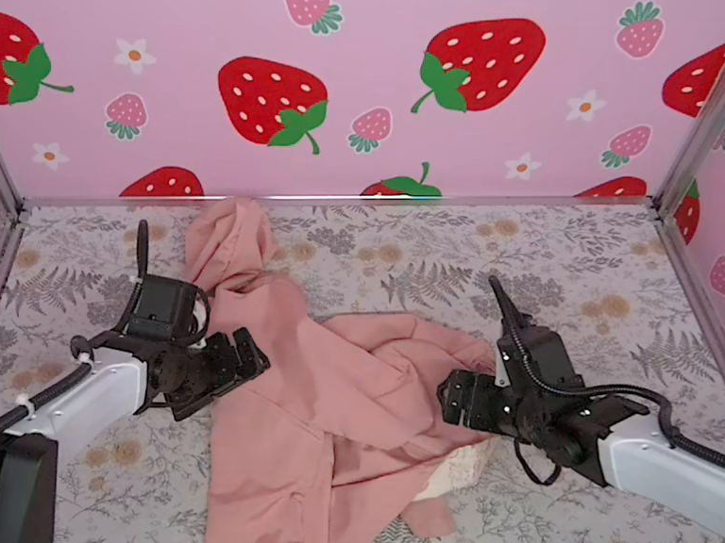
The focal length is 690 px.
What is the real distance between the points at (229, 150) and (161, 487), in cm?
55.8
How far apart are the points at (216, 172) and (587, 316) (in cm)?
67.2
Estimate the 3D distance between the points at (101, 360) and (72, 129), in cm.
63.9
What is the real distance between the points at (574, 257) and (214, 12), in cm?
70.3
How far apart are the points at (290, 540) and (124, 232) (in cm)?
61.5
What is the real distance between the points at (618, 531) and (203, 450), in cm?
54.8
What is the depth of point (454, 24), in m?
1.02
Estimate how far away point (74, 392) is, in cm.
57.1
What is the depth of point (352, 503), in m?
0.85
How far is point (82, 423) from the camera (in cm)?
57.1
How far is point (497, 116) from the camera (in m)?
1.14
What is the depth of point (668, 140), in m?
1.18
